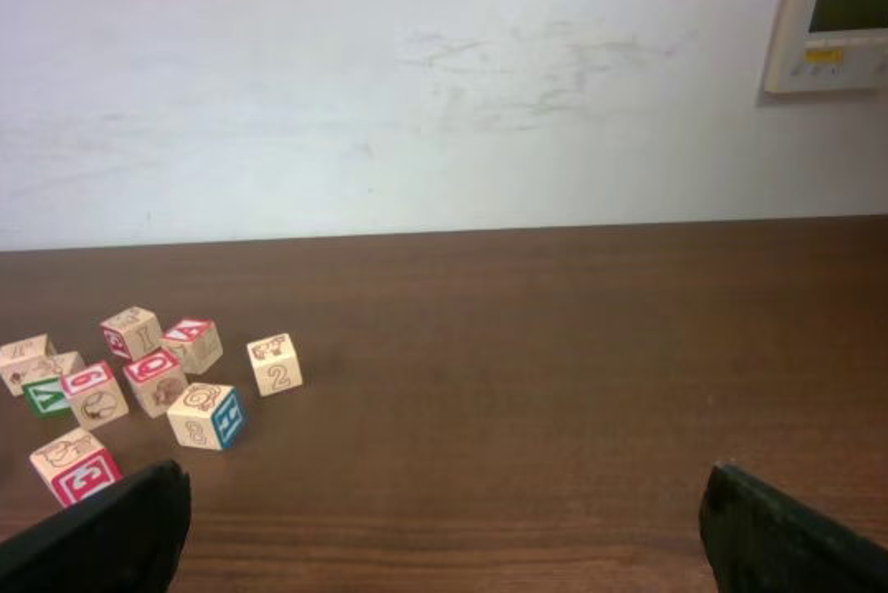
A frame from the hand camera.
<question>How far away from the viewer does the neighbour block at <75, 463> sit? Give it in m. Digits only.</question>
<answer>0.291</answer>
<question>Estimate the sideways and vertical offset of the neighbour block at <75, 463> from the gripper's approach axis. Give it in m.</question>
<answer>left by 0.202; down by 0.134</answer>
